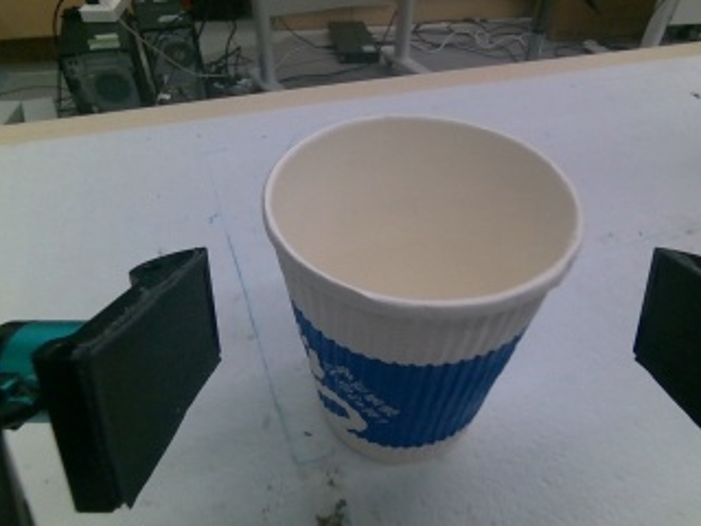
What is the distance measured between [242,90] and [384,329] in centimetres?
189.4

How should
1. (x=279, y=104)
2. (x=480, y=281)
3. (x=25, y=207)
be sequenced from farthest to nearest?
(x=279, y=104) → (x=25, y=207) → (x=480, y=281)

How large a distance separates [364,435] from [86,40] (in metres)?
1.43

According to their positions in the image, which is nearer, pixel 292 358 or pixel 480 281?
pixel 480 281

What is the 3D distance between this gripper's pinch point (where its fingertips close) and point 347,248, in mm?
39

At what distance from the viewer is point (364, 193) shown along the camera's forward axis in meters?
0.14

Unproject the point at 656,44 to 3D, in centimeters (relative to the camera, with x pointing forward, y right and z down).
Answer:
(193.9, 131.3, -93.7)

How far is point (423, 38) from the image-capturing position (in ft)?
7.64

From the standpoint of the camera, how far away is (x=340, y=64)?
2.07 metres

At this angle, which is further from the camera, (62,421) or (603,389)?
(603,389)

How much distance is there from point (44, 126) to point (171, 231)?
0.17 metres

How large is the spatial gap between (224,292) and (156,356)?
151mm

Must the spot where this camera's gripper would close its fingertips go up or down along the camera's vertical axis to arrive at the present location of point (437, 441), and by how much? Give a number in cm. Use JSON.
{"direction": "down", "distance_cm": 5.0}

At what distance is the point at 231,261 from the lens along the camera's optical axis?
0.772 feet

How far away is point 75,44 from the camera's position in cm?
122.6

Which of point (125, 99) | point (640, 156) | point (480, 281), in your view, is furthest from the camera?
point (125, 99)

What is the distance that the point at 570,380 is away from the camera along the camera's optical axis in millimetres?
184

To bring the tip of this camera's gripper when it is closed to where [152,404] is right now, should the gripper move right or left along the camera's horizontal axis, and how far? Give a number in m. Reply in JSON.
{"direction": "left", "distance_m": 0.047}

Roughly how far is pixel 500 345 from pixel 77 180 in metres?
0.27

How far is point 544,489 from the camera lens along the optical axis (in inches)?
6.03

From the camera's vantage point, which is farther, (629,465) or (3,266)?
(3,266)

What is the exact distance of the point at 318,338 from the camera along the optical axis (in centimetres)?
11.8

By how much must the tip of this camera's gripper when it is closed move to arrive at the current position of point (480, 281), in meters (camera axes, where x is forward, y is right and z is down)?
(0.027, 0.021, -0.002)

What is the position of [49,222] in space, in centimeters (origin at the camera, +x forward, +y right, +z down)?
(25.8, -15.6, -2.1)

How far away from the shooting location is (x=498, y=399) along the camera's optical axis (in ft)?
0.58

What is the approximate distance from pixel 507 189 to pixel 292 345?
11.0 cm

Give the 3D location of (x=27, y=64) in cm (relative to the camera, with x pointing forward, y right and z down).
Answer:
(199.8, -129.8, -80.0)
